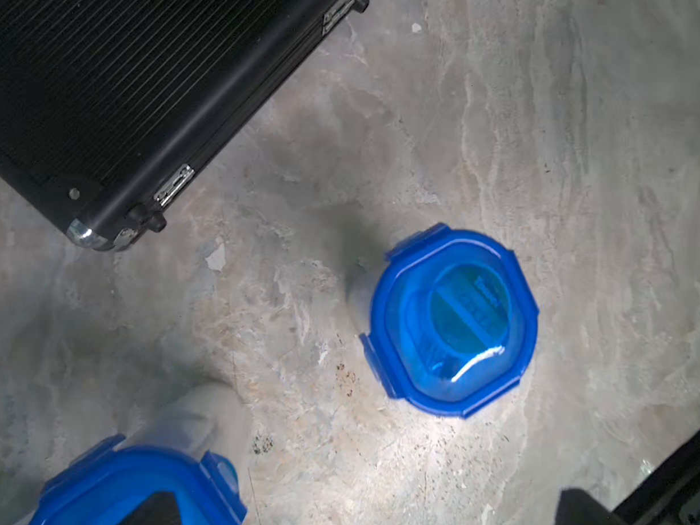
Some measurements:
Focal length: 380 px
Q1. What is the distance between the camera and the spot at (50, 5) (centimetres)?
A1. 24.4 cm or so.

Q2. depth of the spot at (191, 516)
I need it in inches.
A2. Roughly 6.6 in from the viewpoint.

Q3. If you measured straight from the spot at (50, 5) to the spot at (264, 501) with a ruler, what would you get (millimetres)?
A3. It comes to 350 mm.

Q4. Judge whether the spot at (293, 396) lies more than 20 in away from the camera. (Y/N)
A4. N

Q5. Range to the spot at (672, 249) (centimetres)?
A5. It's roughly 37.0 cm from the lens.

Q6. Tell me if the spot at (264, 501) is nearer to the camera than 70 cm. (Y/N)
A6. Y

